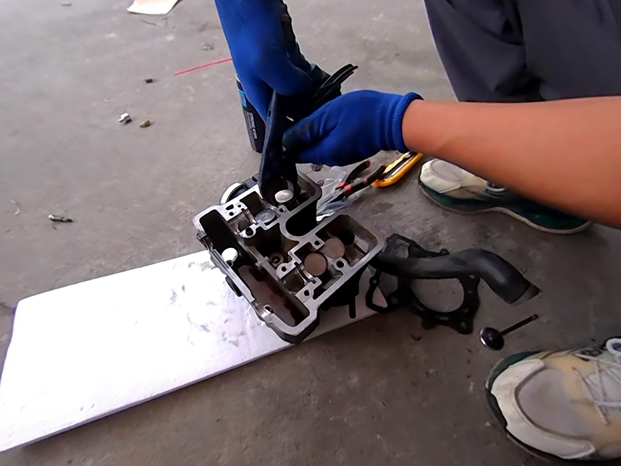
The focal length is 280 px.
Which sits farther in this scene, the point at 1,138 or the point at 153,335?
the point at 1,138

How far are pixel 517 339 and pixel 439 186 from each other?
0.242m

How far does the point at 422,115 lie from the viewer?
265 mm

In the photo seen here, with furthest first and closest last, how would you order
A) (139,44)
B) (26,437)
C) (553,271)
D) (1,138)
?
1. (139,44)
2. (1,138)
3. (553,271)
4. (26,437)

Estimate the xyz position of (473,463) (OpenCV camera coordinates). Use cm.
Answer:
(16.6, 23.5, 28.9)

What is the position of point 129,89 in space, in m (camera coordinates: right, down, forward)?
(-0.439, -0.347, 0.685)

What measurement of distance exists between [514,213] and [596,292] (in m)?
0.147

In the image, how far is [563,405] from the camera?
27.2cm

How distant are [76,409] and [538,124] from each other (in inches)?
19.56

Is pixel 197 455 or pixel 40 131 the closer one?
pixel 197 455

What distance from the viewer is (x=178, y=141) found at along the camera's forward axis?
58.9cm

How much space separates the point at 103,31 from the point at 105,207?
29.37 inches

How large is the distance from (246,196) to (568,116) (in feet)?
0.999

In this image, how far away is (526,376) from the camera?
29.4 cm

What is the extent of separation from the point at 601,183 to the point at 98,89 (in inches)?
35.84

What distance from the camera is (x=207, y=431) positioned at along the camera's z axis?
0.307 meters

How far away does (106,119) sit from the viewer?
62.0 centimetres

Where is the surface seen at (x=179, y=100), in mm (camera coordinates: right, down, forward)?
(-310, -313, 667)

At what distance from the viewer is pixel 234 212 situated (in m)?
0.336

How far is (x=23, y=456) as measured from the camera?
0.945 ft

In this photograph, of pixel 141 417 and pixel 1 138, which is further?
pixel 1 138

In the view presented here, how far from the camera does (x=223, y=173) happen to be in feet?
1.749

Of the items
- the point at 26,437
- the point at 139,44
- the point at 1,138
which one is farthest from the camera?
the point at 139,44
